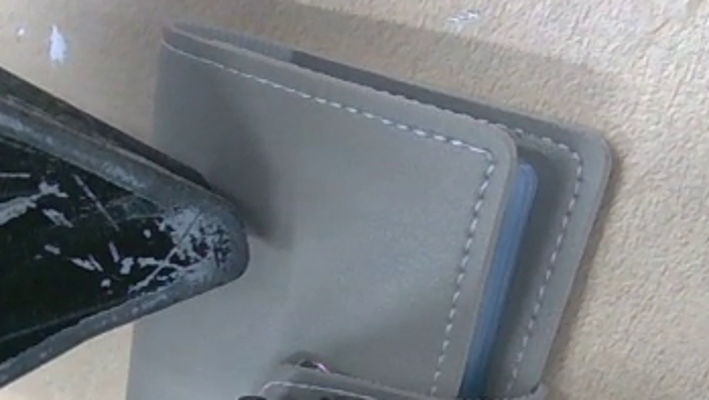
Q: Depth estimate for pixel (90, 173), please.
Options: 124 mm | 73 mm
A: 124 mm
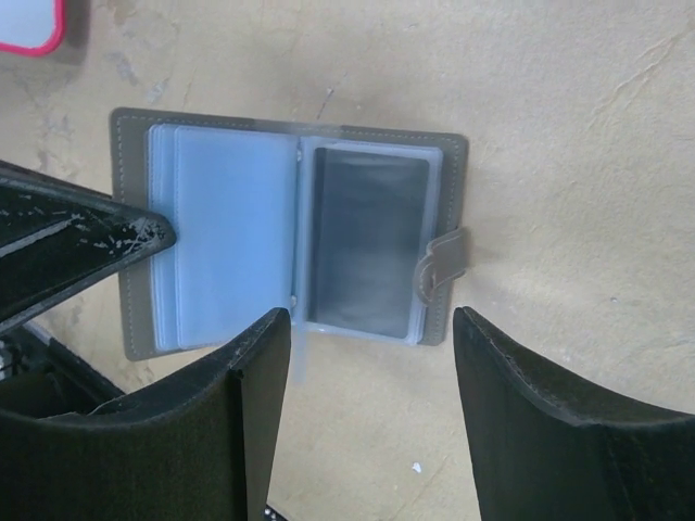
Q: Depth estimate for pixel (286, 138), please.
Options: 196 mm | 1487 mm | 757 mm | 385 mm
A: 196 mm
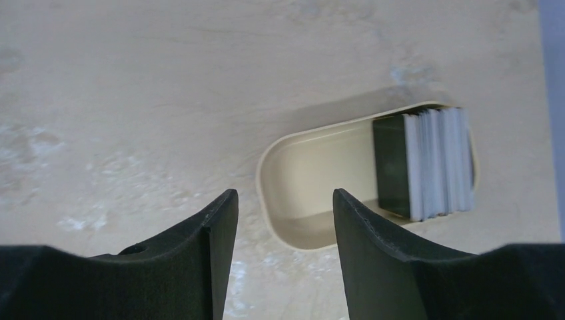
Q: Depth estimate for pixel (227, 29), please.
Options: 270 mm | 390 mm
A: 270 mm
